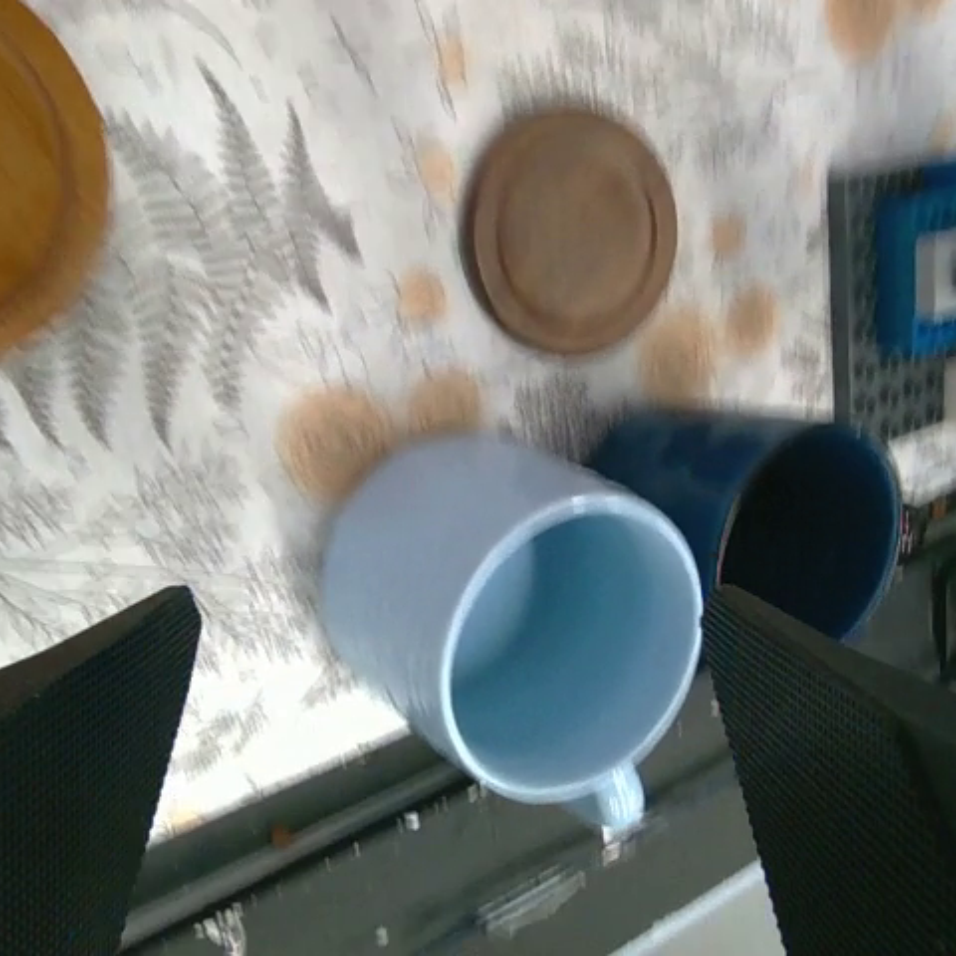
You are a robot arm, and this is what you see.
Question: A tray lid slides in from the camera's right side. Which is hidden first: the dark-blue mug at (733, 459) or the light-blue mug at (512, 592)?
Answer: the dark-blue mug

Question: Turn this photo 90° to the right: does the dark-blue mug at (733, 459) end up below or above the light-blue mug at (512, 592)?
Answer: below

